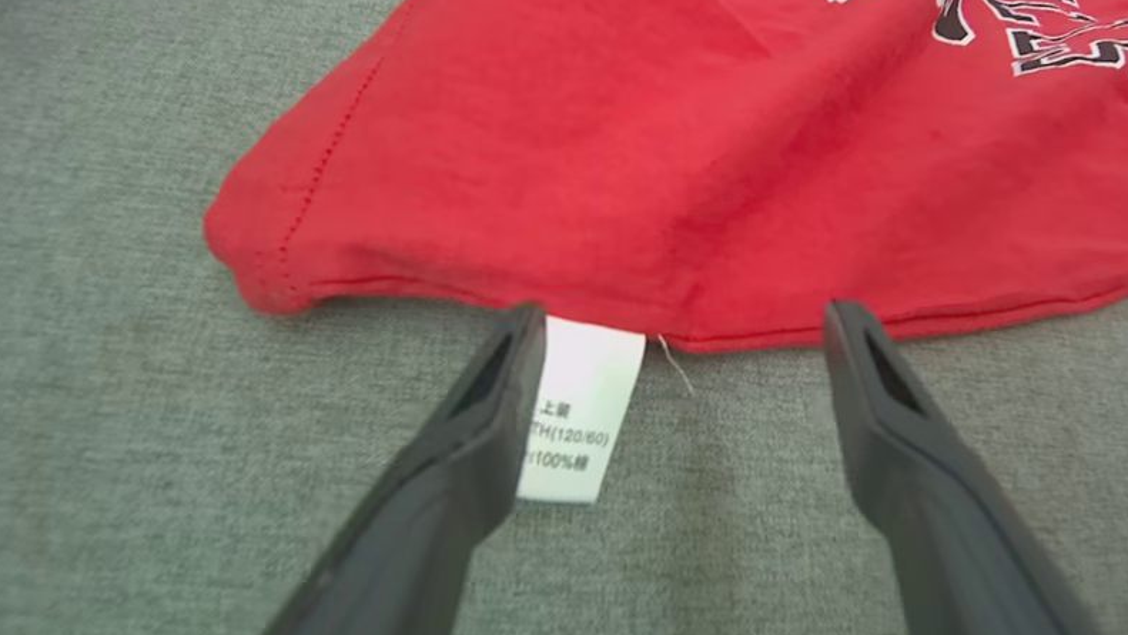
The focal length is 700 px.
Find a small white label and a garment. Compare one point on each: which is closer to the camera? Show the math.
Small white label: pixel (591, 354), depth ≈ 12.4 cm
Garment: pixel (773, 86), depth ≈ 17.6 cm
Comparison: 12.4 < 17.6
Closer to the camera: small white label
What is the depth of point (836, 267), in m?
0.159
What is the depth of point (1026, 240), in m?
0.184
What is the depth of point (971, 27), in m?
0.250
